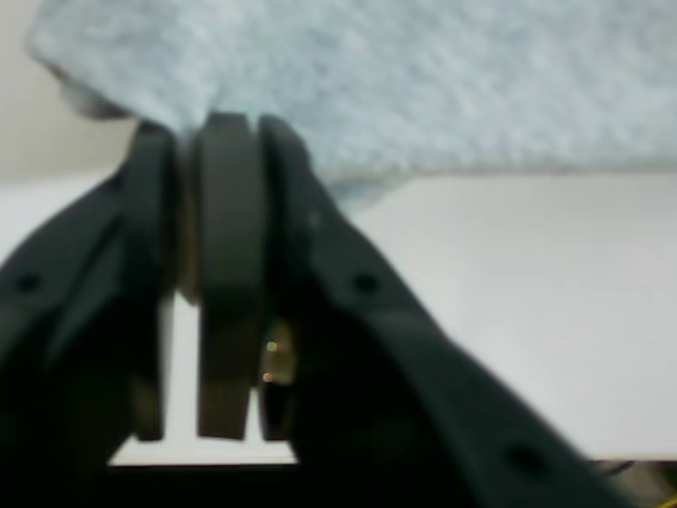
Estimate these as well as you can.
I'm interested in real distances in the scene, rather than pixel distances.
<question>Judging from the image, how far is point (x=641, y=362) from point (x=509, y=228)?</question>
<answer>About 5.1cm</answer>
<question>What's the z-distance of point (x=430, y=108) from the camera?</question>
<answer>About 16.5cm</answer>
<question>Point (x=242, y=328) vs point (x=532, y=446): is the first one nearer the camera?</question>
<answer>No</answer>
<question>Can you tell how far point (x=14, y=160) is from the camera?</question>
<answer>About 19.7cm</answer>
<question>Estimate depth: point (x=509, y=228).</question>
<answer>About 20.4cm</answer>
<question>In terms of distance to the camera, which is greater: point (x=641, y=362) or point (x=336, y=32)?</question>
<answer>Point (x=641, y=362)</answer>
